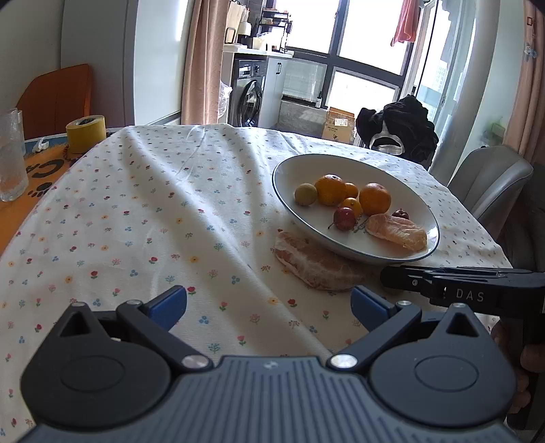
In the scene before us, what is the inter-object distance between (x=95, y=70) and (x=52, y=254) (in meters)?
0.948

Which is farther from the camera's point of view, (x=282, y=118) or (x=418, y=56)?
(x=282, y=118)

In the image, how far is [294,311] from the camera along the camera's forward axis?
0.628 feet

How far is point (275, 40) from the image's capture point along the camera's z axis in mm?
2155

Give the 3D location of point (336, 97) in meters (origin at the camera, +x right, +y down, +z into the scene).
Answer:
(0.758, -1.474, 2.539)

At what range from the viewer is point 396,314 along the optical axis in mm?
85

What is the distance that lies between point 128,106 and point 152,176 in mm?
726

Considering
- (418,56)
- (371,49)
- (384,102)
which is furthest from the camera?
(384,102)

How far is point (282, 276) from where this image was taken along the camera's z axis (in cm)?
21.5

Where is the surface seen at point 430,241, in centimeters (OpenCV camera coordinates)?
(17.6, 1.5, 23.7)

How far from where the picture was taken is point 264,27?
2139mm

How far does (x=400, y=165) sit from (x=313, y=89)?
250.2cm

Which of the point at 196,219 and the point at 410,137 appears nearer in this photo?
the point at 196,219

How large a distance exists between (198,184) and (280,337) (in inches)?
8.44

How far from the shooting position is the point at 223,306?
184 mm

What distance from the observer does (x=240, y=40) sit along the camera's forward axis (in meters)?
1.657

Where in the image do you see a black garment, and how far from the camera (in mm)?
(398, 129), 1070 mm

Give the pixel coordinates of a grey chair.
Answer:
[487,180]

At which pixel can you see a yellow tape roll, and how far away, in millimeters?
(85, 133), 337 millimeters

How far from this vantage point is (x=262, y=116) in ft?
7.182
